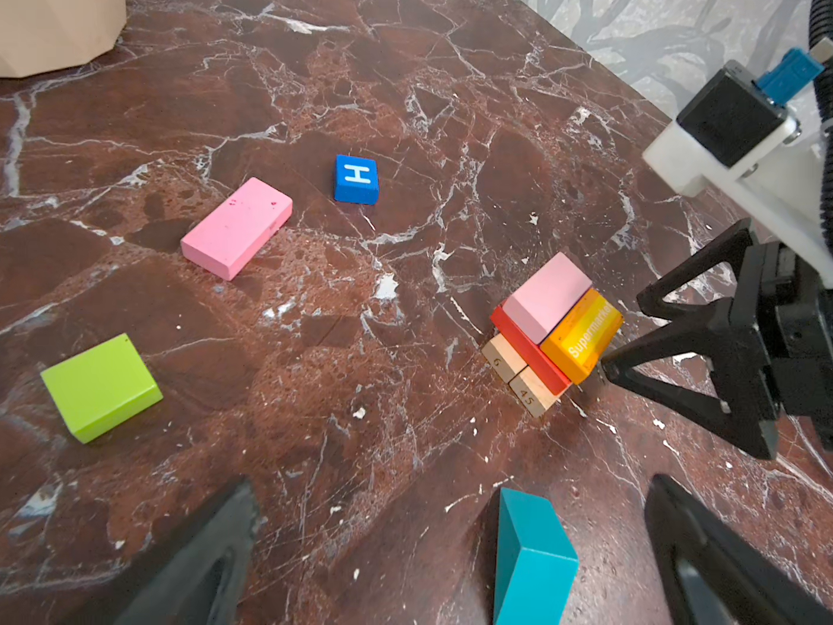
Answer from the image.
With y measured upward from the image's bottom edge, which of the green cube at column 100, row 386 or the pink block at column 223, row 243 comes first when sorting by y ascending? the green cube
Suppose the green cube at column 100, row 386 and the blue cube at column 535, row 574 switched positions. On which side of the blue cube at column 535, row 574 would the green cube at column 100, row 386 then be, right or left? right
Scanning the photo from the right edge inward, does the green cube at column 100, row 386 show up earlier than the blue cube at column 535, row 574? no
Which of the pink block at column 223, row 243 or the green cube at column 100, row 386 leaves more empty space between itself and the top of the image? the green cube
